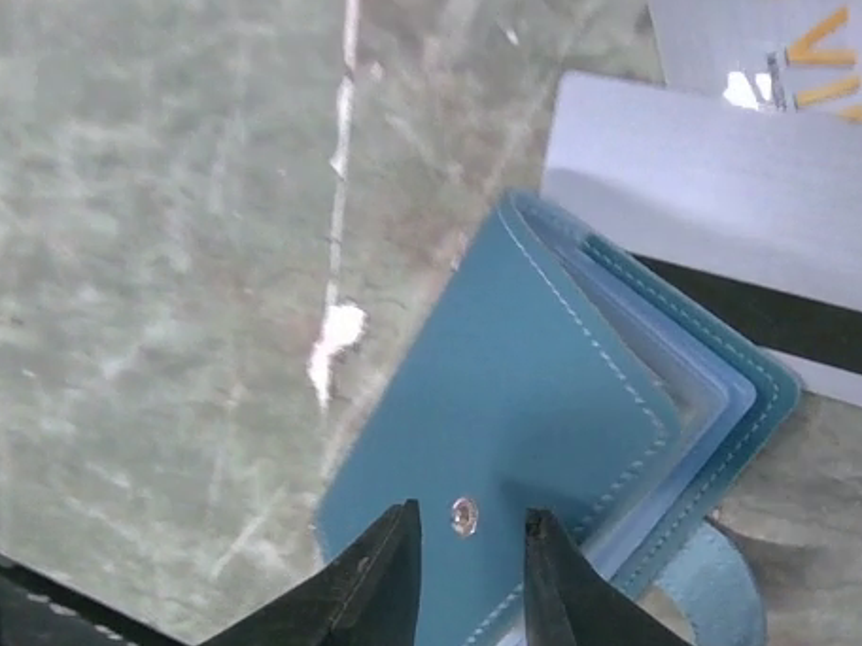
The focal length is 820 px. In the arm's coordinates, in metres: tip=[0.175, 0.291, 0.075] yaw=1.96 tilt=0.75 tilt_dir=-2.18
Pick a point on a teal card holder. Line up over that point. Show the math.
Teal card holder: pixel (515, 386)
Going straight down, the gripper lands at: (510, 492)
Gap right in the picture ≈ -0.001 m
Gap up in the picture ≈ 0.020 m
Picture right, in the arm's axes = (cos(yaw), sin(yaw)) = (cos(1.96), sin(1.96)) = (-0.379, 0.925)
Picture up, in the arm's axes = (-sin(yaw), cos(yaw)) = (-0.925, -0.379)
Move = gap right × picture right + gap up × picture up = -0.001 × (-0.379, 0.925) + 0.020 × (-0.925, -0.379) = (-0.018, -0.009) m
New position = tip + move = (0.175, 0.291) + (-0.018, -0.009) = (0.157, 0.282) m
Distance to move = √((-0.018)² + (-0.009)²) = 0.02012 m
Lined up before moving (within 0.02 m)? 0.02012 ≥ 0.02, so no
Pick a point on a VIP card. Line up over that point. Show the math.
VIP card: pixel (855, 46)
Going straight down, the gripper lands at: (510, 492)
Gap right in the picture ≈ 0.053 m
Gap up in the picture ≈ 0.085 m
Picture right, in the arm's axes = (cos(yaw), sin(yaw)) = (cos(1.96), sin(1.96)) = (-0.379, 0.925)
Picture up, in the arm's axes = (-sin(yaw), cos(yaw)) = (-0.925, -0.379)
Move = gap right × picture right + gap up × picture up = 0.053 × (-0.379, 0.925) + 0.085 × (-0.925, -0.379) = (-0.099, 0.017) m
New position = tip + move = (0.175, 0.291) + (-0.099, 0.017) = (0.076, 0.308) m
Distance to move = √((-0.099)² + 0.017²) = 0.100 m
Lined up before moving (within 0.02 m)? 0.100 ≥ 0.02, so no
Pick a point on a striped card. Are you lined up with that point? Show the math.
Striped card: pixel (770, 235)
Going straight down, the gripper lands at: (510, 492)
Gap right in the picture ≈ 0.040 m
Gap up in the picture ≈ 0.050 m
Picture right, in the arm's axes = (cos(yaw), sin(yaw)) = (cos(1.96), sin(1.96)) = (-0.379, 0.925)
Picture up, in the arm's axes = (-sin(yaw), cos(yaw)) = (-0.925, -0.379)
Move = gap right × picture right + gap up × picture up = 0.040 × (-0.379, 0.925) + 0.050 × (-0.925, -0.379) = (-0.061, 0.018) m
New position = tip + move = (0.175, 0.291) + (-0.061, 0.018) = (0.114, 0.309) m
Distance to move = √((-0.061)² + 0.018²) = 0.064 m
Lined up (within 0.02 m)? 0.064 ≥ 0.02, so no
